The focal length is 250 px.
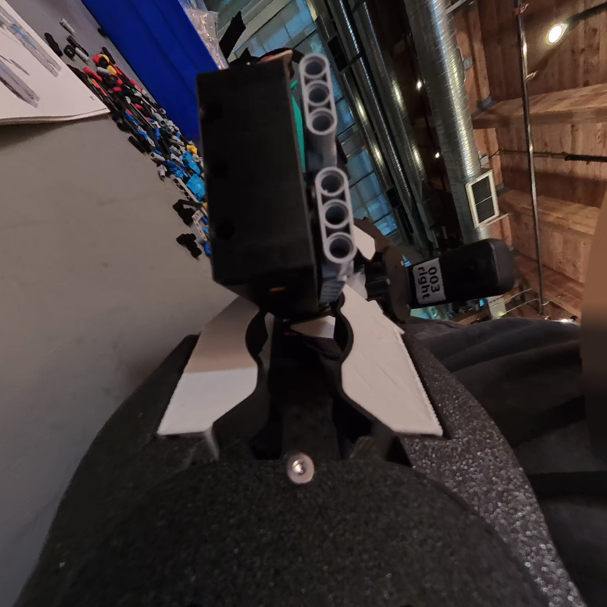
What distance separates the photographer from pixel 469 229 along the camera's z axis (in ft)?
12.840

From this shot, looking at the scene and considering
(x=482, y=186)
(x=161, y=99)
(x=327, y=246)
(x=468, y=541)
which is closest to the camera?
(x=468, y=541)

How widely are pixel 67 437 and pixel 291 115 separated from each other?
0.145 metres

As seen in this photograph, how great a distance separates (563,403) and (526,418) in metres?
0.036

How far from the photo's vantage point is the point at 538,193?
3495mm

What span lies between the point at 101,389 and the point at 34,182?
127 mm

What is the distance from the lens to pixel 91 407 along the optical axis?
4.63 inches

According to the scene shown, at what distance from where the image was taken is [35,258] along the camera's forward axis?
128mm

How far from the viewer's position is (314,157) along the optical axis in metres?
0.069

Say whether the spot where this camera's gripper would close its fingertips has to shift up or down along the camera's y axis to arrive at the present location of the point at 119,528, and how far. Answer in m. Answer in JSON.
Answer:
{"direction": "down", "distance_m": 0.053}

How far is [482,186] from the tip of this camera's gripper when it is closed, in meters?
4.294

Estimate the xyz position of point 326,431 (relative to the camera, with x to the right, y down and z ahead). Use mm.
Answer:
(24, 133, 265)

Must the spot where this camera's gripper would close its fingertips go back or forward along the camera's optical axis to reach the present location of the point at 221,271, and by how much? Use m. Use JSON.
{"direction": "back", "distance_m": 0.093}

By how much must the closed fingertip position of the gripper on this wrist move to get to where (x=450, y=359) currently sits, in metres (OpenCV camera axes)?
(0.200, 0.091, 0.196)

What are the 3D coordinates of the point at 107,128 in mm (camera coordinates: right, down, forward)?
(-180, -161, 234)

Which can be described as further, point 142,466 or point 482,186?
point 482,186

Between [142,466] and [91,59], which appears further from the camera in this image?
[91,59]

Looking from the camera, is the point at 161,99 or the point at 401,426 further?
the point at 161,99

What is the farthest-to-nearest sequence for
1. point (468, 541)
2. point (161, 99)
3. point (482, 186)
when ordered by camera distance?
point (482, 186) → point (161, 99) → point (468, 541)

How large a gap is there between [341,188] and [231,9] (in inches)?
277.77

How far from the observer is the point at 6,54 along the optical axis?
167mm

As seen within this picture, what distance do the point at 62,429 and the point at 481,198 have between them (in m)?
4.458

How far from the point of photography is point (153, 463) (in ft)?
0.182

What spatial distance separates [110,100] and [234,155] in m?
0.311

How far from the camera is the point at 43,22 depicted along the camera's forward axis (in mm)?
227

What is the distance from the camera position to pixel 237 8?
15.115ft

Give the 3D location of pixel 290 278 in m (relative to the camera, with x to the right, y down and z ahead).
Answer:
(-0.003, -0.006, 0.065)
